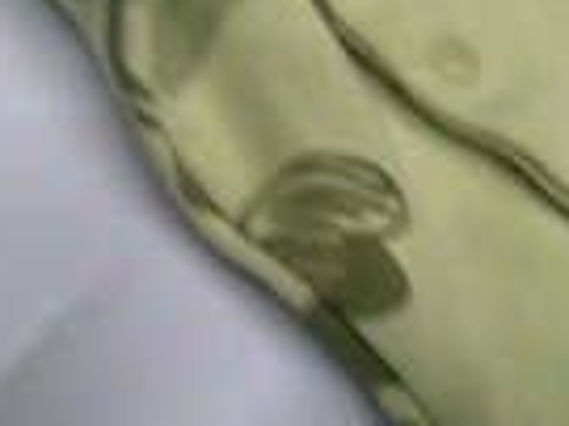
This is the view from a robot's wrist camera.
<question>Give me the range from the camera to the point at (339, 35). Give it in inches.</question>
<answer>About 5.7 inches.</answer>
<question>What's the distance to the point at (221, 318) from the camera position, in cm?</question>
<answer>About 12.3 centimeters.</answer>
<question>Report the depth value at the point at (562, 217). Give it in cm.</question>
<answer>About 13.6 centimeters.</answer>
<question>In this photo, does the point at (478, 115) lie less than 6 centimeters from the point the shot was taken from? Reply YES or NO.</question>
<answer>NO.</answer>
